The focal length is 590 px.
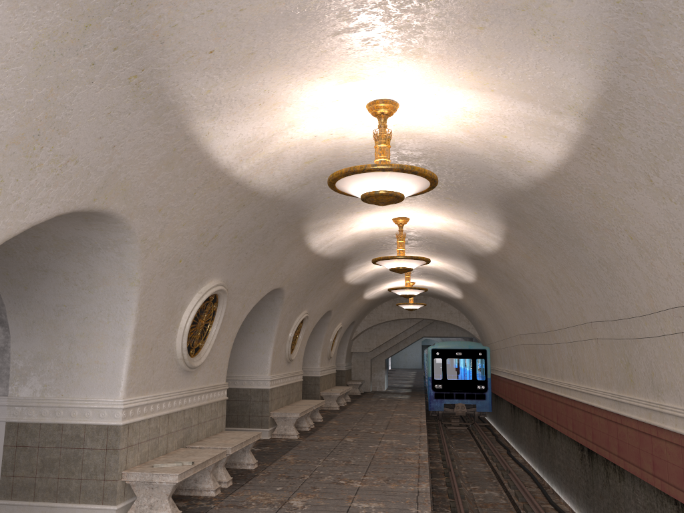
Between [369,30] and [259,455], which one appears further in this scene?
[259,455]

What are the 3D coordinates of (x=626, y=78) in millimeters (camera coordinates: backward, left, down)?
(-3829, -1842, -1151)

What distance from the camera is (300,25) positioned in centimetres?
409

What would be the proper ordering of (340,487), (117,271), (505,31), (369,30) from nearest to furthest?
(505,31), (369,30), (117,271), (340,487)

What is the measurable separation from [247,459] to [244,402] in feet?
10.4

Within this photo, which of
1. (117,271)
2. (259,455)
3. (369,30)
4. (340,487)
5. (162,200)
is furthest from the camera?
(259,455)

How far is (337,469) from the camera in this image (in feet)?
28.8

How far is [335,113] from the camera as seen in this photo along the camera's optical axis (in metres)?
5.60

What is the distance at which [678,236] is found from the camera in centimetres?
486

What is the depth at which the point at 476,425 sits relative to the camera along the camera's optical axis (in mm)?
21068

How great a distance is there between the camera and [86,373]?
619 cm

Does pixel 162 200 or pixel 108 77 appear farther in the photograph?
pixel 162 200

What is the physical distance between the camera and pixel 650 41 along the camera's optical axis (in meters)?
3.39

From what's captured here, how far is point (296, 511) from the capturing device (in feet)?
21.2

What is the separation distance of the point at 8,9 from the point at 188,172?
8.24ft

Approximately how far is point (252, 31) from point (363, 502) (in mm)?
5325

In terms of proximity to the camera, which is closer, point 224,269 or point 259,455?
point 224,269

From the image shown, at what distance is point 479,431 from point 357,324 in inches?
252

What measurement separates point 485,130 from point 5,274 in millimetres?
5015

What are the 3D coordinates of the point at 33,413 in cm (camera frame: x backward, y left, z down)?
(-619, 323, 164)

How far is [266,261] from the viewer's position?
9.07 m

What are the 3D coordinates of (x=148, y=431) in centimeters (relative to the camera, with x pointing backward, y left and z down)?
(-665, 217, 196)

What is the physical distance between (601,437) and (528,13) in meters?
6.79
